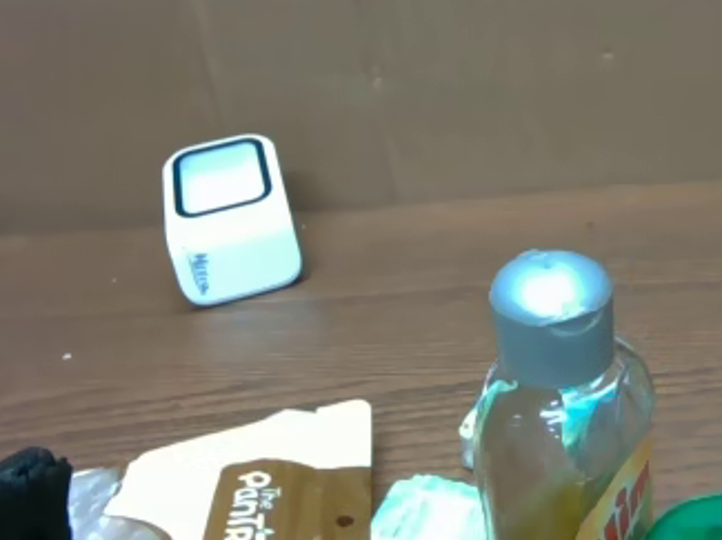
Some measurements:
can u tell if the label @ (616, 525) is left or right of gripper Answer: Should be right.
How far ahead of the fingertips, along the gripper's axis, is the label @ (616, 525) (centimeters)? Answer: Around 7.3 cm to go.
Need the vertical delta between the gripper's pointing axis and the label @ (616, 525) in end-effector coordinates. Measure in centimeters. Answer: A correction of 8.5 cm down.
